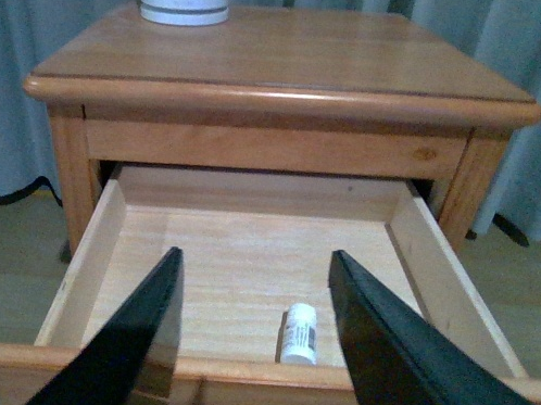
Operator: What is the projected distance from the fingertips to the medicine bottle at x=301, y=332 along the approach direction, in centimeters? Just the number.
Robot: 14.1
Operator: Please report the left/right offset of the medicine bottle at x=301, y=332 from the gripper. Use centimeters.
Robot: right: 5.4
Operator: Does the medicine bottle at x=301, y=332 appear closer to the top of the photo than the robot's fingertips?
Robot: no
